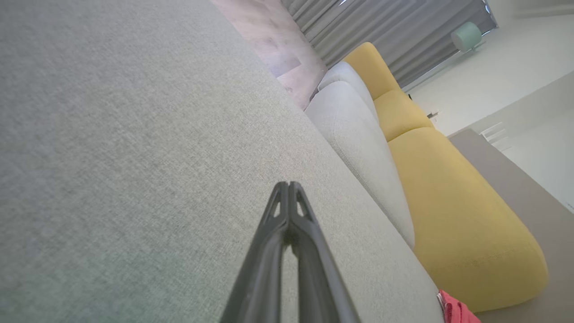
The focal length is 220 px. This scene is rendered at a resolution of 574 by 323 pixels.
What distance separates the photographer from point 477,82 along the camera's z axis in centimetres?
201.0

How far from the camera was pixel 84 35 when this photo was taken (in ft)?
0.48

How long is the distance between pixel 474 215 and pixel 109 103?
1.04 meters

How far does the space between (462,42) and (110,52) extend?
344.6 cm

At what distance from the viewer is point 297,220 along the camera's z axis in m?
0.08

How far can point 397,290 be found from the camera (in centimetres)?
31.3

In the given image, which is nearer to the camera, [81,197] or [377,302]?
[81,197]

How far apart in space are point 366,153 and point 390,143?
1024mm

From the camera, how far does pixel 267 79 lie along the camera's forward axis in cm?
35.1

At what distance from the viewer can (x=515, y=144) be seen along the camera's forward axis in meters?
1.53

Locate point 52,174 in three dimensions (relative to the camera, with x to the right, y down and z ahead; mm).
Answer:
(-114, 2, 101)

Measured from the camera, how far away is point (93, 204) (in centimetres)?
10.9

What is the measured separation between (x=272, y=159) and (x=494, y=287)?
3.040 ft

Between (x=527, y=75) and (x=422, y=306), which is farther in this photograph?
(x=527, y=75)

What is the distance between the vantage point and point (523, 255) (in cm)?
62.9

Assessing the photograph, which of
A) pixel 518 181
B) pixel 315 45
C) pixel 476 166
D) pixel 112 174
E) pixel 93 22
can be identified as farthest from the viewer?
pixel 315 45

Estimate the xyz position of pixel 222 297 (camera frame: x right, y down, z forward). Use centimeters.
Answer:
(-4.0, 7.9, 13.4)

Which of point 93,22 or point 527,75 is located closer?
point 93,22

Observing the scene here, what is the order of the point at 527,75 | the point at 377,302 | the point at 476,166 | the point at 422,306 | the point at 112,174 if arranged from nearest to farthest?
the point at 112,174
the point at 377,302
the point at 422,306
the point at 476,166
the point at 527,75

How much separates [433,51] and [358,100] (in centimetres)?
269.6

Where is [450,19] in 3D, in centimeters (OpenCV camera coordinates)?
(215.0, -199.0, 275.7)

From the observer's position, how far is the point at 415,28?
289.5 centimetres

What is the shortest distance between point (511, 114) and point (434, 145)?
86.1 cm
